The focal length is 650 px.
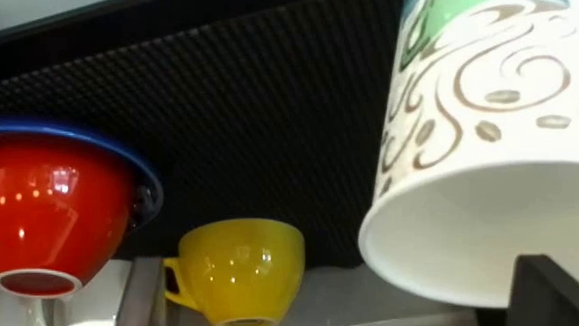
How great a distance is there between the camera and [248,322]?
0.441 m

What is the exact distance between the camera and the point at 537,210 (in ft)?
0.654

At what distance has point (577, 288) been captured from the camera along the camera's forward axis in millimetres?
142

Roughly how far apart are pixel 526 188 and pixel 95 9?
169 mm

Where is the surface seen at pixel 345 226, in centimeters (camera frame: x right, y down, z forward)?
(3.8, 4.4, 45.1)

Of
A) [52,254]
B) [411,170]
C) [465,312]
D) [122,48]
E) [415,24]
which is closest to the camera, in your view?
[411,170]

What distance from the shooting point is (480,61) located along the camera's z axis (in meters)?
0.183

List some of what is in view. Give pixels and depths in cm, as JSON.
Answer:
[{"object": "red cup", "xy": [40, 208], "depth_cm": 29.3}]

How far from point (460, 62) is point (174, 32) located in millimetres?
123

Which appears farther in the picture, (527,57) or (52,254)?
(52,254)

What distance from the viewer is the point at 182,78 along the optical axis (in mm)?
288

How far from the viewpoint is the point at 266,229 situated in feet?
1.418

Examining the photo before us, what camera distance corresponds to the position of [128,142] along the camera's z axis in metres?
0.327

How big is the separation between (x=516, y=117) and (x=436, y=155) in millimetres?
21

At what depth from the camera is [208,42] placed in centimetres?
26.9

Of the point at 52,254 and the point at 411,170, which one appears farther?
the point at 52,254

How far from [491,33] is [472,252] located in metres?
0.067

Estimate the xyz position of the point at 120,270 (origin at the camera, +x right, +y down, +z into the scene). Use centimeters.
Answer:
(-12.6, 7.9, 46.4)
